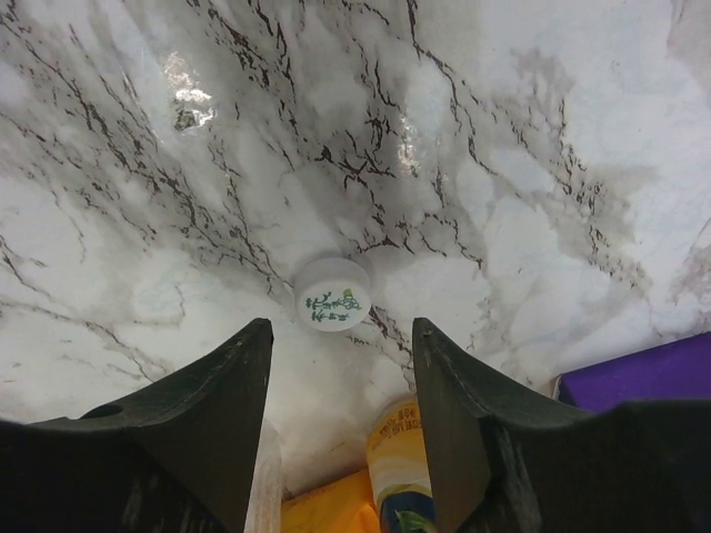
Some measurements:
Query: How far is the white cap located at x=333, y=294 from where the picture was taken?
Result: Roughly 6.4 inches.
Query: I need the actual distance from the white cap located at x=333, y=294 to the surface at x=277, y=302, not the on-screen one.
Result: Best guess: 1.1 inches.
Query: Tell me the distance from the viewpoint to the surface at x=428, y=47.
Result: Around 4.8 inches.
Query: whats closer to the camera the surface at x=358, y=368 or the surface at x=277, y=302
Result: The surface at x=277, y=302, by the look of it.
